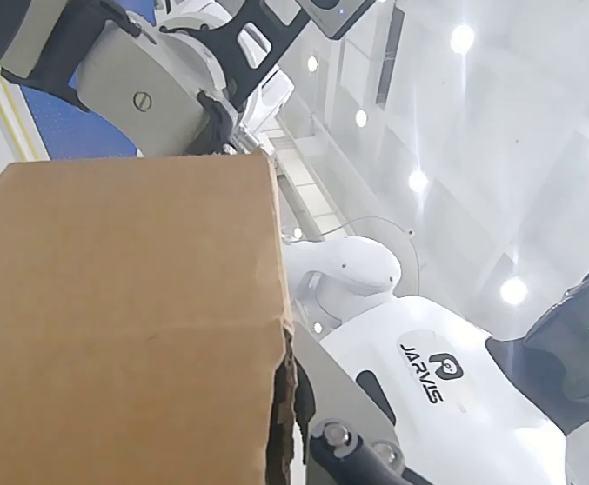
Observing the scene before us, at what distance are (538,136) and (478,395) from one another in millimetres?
4105

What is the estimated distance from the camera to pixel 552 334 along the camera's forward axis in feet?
1.599

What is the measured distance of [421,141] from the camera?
5.126 meters

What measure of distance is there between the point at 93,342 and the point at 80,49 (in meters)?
0.173

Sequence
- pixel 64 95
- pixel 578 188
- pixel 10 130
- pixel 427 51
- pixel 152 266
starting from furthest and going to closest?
pixel 427 51, pixel 578 188, pixel 10 130, pixel 64 95, pixel 152 266

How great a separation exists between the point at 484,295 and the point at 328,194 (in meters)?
2.715

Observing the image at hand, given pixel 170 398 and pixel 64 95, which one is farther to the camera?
pixel 64 95

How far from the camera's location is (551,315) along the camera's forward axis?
50.2cm

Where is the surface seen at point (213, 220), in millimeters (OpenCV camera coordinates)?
(-17, -5, 91)

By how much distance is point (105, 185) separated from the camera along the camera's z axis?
0.105m

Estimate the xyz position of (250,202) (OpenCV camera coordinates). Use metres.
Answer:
(-0.010, -0.009, 0.099)

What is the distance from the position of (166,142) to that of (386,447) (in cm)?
17.4

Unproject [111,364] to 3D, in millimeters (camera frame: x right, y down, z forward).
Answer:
(-27, 17, 58)

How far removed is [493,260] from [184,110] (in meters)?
4.601

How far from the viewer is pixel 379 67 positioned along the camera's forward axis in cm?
541.5

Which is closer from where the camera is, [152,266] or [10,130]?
[152,266]

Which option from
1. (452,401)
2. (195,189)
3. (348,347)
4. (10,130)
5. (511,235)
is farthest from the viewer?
(511,235)

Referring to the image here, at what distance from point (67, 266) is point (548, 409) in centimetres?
53.0

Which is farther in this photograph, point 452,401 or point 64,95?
point 452,401

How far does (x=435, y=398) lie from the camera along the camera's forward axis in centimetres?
37.4

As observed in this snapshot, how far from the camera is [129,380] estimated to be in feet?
0.183

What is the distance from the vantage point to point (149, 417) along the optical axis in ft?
0.171

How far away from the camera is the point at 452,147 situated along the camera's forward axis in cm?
475.6
